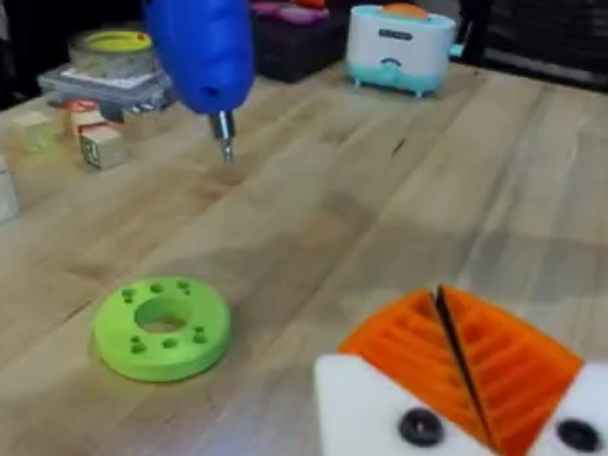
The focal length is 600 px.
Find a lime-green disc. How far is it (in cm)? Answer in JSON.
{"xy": [161, 319], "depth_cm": 41.7}
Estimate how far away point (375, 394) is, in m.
0.125
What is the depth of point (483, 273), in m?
0.490
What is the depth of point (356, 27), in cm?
77.4
